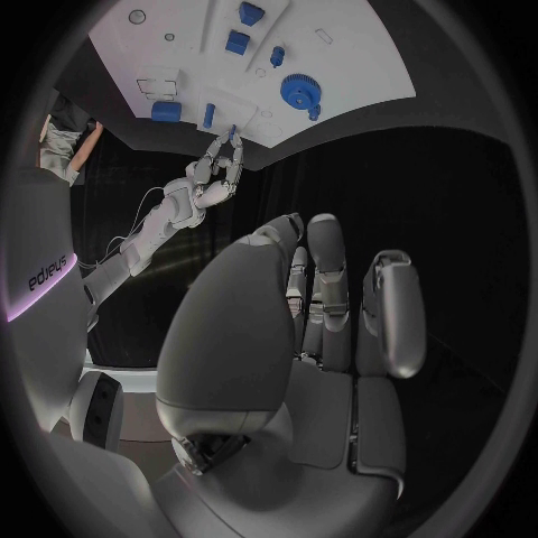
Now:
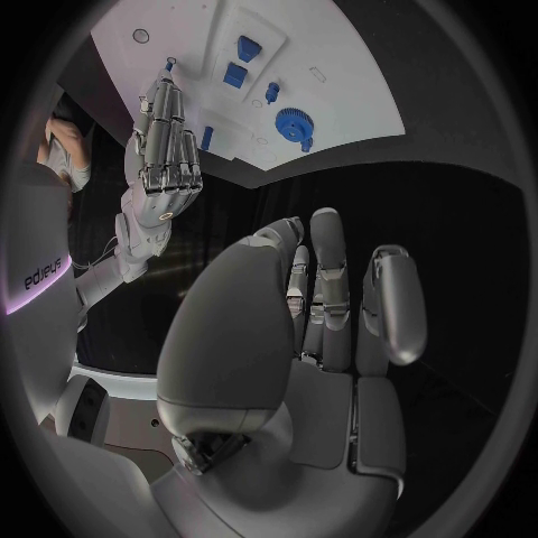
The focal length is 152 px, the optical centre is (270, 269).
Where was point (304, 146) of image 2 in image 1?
[312, 114]
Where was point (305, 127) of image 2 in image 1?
[312, 92]
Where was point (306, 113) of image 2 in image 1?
[313, 78]
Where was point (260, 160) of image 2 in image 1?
[265, 137]
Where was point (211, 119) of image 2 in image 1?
[212, 95]
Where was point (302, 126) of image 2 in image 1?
[309, 91]
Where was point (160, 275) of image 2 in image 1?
[169, 268]
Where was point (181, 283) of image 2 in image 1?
[189, 274]
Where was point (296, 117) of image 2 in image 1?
[302, 82]
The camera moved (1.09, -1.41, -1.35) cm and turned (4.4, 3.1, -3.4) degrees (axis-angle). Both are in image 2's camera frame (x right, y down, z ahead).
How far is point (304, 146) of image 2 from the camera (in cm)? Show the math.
In image 1: (312, 114)
Lens distortion: too large to triangulate
Depth: about 22.4 cm
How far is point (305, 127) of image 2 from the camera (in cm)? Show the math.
In image 1: (312, 92)
Lens distortion: too large to triangulate
Depth: about 18.3 cm
